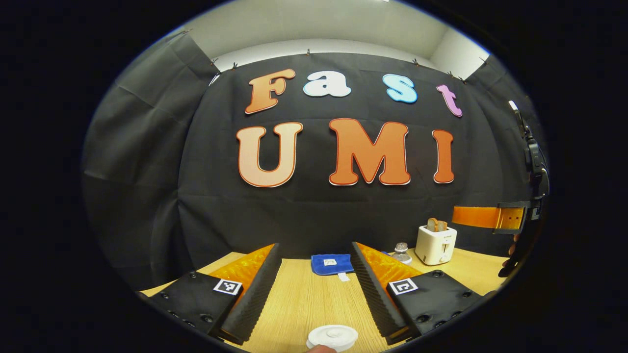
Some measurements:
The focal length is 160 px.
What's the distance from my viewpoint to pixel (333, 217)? 63.7 centimetres.
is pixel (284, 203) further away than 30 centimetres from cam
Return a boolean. True
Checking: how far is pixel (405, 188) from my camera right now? 58.7 centimetres.
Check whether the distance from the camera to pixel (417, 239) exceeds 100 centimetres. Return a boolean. False
